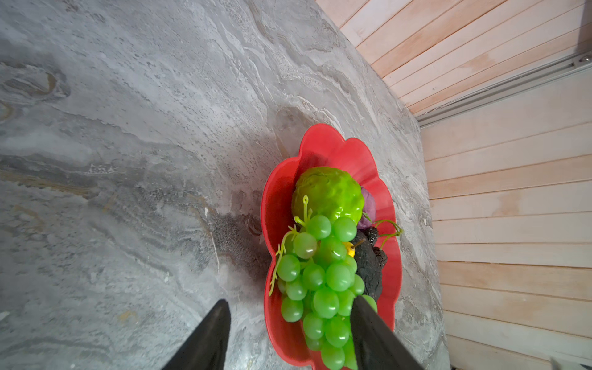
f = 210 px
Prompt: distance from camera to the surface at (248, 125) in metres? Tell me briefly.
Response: Measured from the camera, the surface at (248, 125) is 0.220 meters away.

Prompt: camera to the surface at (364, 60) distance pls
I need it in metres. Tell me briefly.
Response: In this image, the depth of the surface at (364, 60) is roughly 0.460 meters.

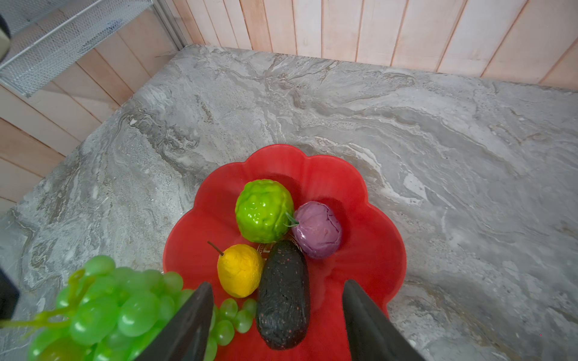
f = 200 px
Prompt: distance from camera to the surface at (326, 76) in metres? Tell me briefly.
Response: Measured from the camera, the surface at (326, 76) is 0.403 meters away.

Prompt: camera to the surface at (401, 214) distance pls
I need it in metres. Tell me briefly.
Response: In this image, the depth of the surface at (401, 214) is roughly 0.246 meters.

